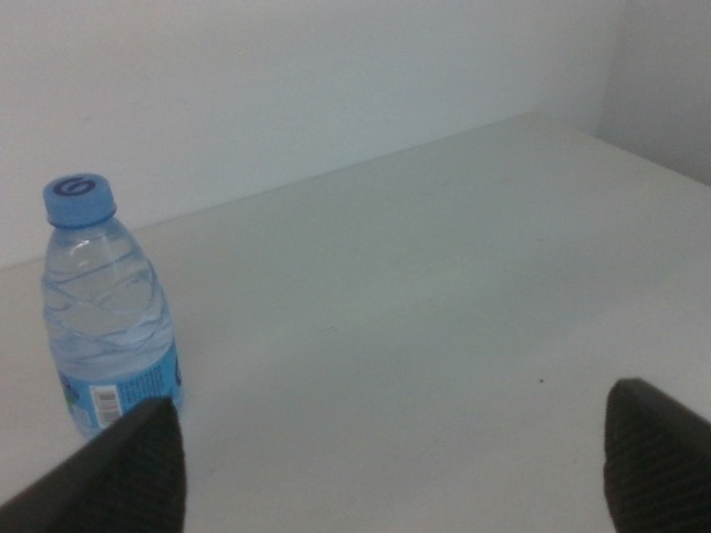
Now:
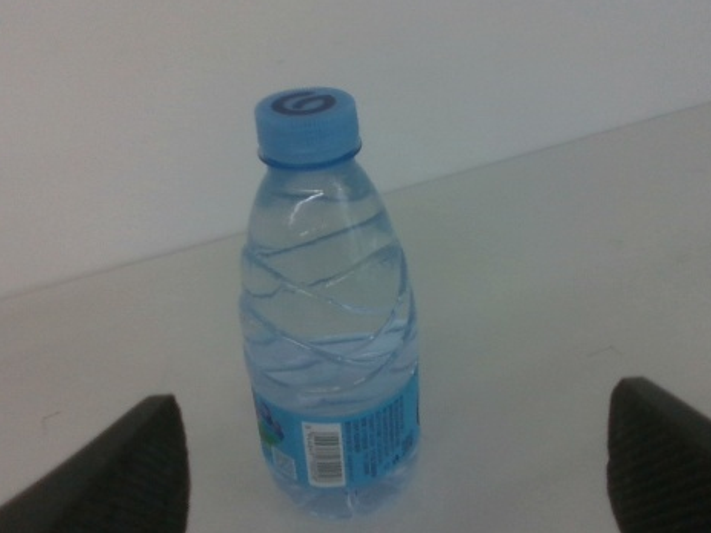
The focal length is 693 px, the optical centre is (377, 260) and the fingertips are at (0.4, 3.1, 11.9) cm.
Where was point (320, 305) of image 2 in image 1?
[98, 312]
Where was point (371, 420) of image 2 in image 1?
[137, 382]
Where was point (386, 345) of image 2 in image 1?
[144, 333]
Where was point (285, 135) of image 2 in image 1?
[63, 208]
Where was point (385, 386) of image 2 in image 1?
[146, 360]
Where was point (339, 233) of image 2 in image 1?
[106, 266]
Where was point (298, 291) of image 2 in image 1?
[82, 305]
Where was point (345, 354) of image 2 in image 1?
[117, 342]
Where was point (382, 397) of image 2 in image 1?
[144, 367]
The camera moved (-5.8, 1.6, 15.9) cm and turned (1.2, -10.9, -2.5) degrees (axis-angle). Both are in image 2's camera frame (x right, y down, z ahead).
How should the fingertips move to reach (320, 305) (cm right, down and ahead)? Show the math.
Same point in image 1: (98, 312)
Lens distortion: small
Without the rotation = (98, 312) rotated by (-1.2, 10.9, 2.5) degrees = (239, 315)
Disparity in x = 239 - 320 = -81 px
Pixels from centre = 239 - 377 = -138 px
Depth = (focal length * move right - pixels from centre * move ahead) / disparity = (693 * (-5.8) - (-138) * 15.9) / (-81) = (-4019.4 - (-2194.2)) / (-81) = -1825.2 / (-81) = 22.5 cm
Right of the camera = (x - centre x) * depth / focal length = (320 - 377) * 22.5 / 693 = -1.9 cm
Down from the camera = (y - centre y) * depth / focal length = (305 - 260) * 22.5 / 693 = 1.5 cm
From the fingertips = (right, down, depth) - fingertips = (-1.9, 1.5, 22.5) - (0.4, 3.1, 11.9) = (-2.3, -1.6, 10.6) cm
Would the fingertips close on that exact spot? no
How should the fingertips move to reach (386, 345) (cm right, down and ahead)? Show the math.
Same point in image 1: (144, 333)
Lens distortion: small
Without the rotation = (144, 333) rotated by (-1.2, 10.9, 2.5) degrees = (280, 337)
Disparity in x = 280 - 386 = -106 px
Pixels from centre = 280 - 377 = -97 px
Depth = (focal length * move right - pixels from centre * move ahead) / disparity = (693 * (-5.8) - (-97) * 15.9) / (-106) = (-4019.4 - (-1542.3)) / (-106) = -2477.1 / (-106) = 23.4 cm
Right of the camera = (x - centre x) * depth / focal length = (386 - 377) * 23.4 / 693 = 0.3 cm
Down from the camera = (y - centre y) * depth / focal length = (345 - 260) * 23.4 / 693 = 2.9 cm
From the fingertips = (right, down, depth) - fingertips = (0.3, 2.9, 23.4) - (0.4, 3.1, 11.9) = (-0.1, -0.2, 11.5) cm
Would the fingertips close on that exact spot? no
